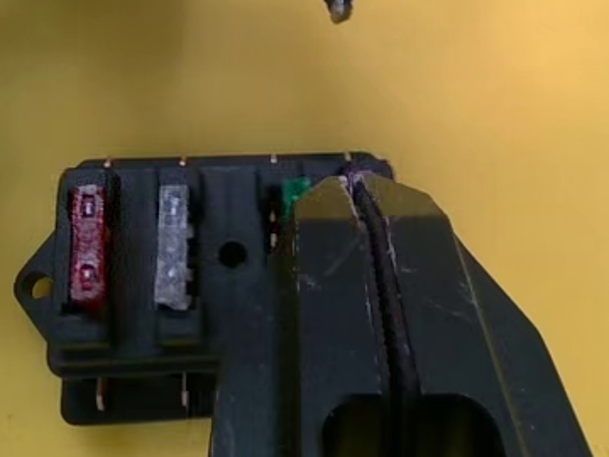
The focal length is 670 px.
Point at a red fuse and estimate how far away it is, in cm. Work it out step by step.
Pixel: (88, 197)
Edges: (87, 310), (90, 185)
Apparent size = √((90 − 87)² + (310 − 185)²) = 125 px
Actual size ≈ 2.3 cm
Depth = focal length × actual size ÷ apparent size = 670 × 2.3 ÷ 125 = 12.3 cm
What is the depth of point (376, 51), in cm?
15.6
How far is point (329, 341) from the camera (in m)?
0.063
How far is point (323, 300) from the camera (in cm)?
6.7
